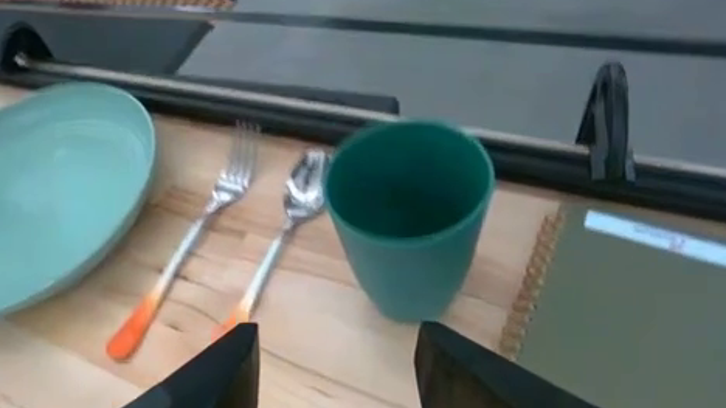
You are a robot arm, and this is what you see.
Before I pick it up, is the teal cup wider than 95 mm? Return a boolean.
False
which of the plate and the teal cup does the camera see from farther away
The plate
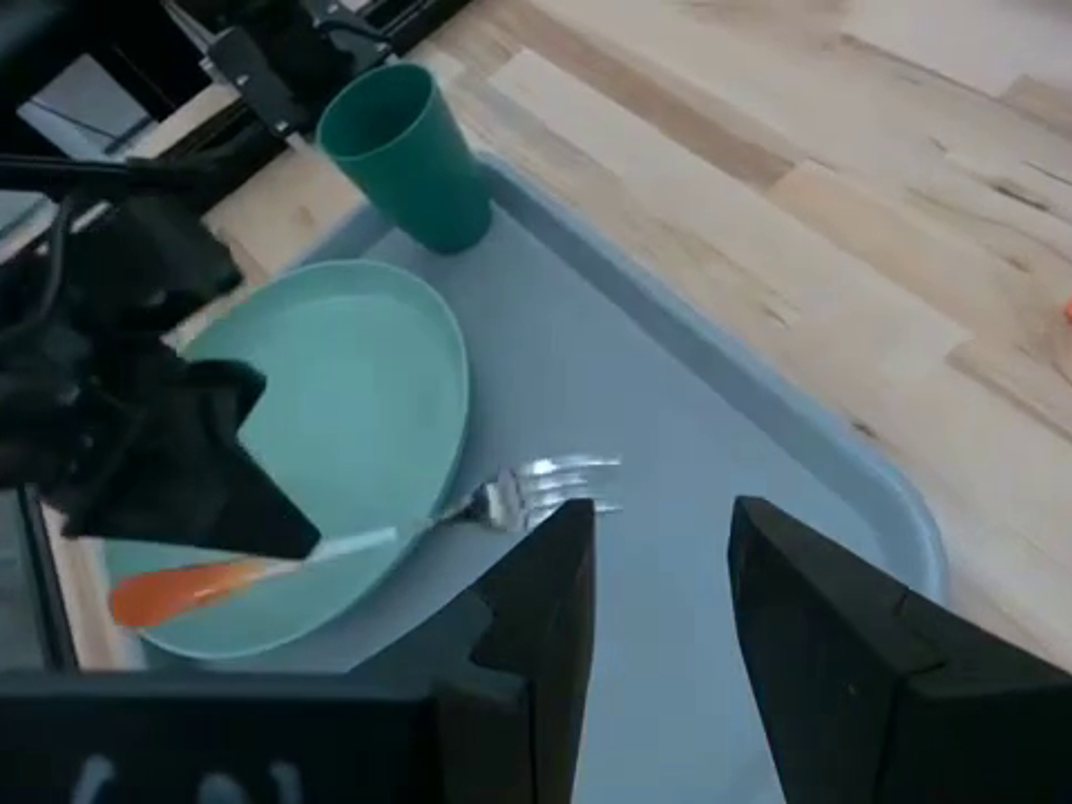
Before I pick it up, is the cup wider than 49 mm? Return a boolean.
True
which of the plate and the cup does the camera see from farther away
The plate
